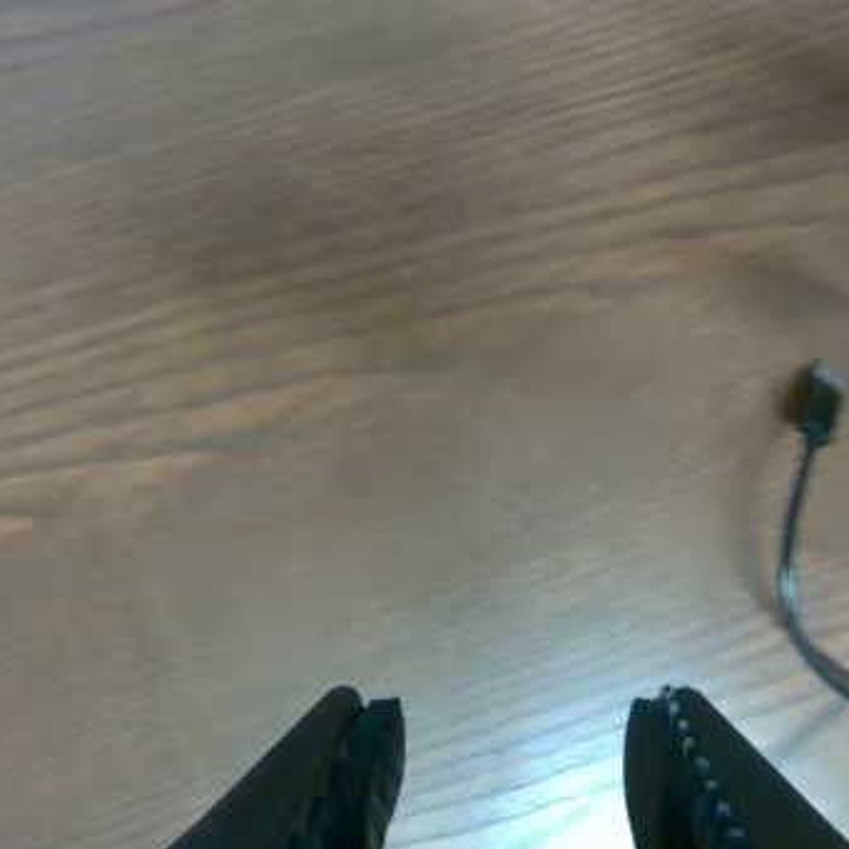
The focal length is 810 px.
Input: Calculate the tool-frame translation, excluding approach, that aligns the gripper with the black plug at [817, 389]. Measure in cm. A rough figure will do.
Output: It's 13 cm right and 5 cm down.
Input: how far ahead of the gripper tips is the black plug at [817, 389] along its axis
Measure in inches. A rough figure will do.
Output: 9 in or so.
